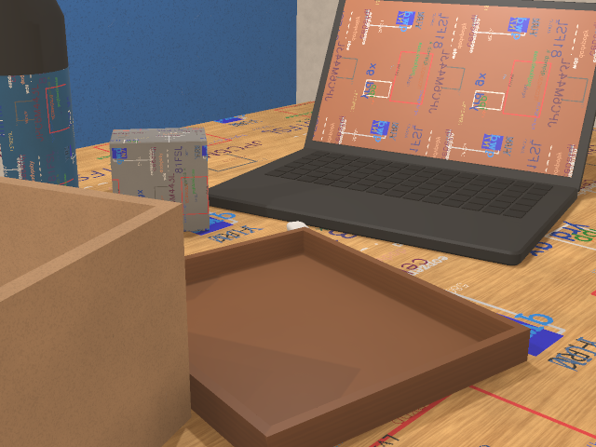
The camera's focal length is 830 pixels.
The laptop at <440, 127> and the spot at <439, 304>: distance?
37.2 centimetres
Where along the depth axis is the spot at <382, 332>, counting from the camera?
52.8 centimetres
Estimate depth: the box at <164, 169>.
69.2 centimetres
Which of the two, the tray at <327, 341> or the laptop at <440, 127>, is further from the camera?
The laptop
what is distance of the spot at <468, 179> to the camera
82.6 centimetres
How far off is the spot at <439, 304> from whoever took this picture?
54.5 centimetres
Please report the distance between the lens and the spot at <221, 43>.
132.7 centimetres
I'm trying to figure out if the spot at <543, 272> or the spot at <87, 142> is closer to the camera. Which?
The spot at <543, 272>
